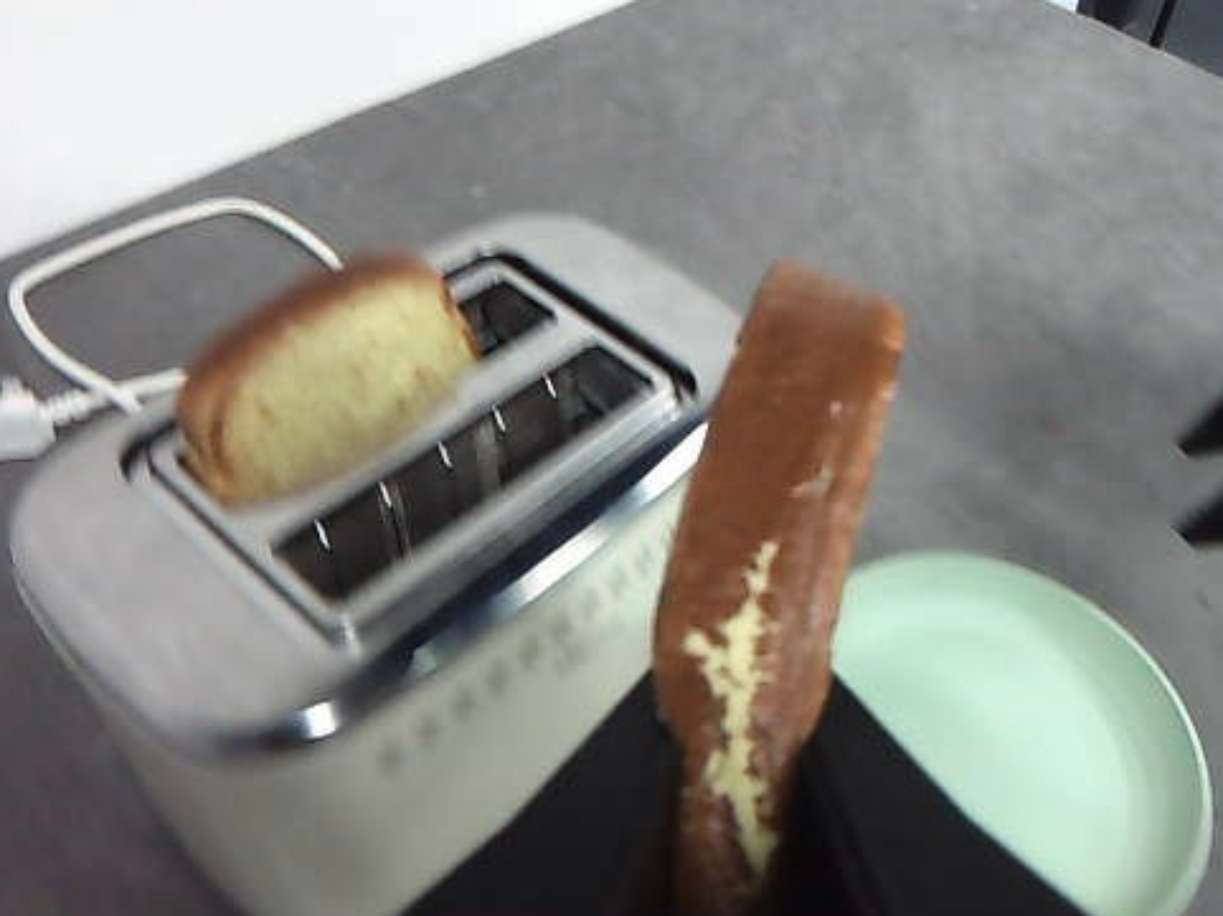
Q1. If someone accidentally deleted half the image and the bread located at column 346, row 361 vanished, which half went, right or left?
A1. left

Q2. Suppose the image is mirrored across its horizontal midline. Is the toaster located at column 341, row 673 then right or left of centre?
A2. left

Q3. Pushing the toaster located at column 341, row 673 from its right side in the image, would it travel toward the middle or the edge of the photo?
A3. the edge

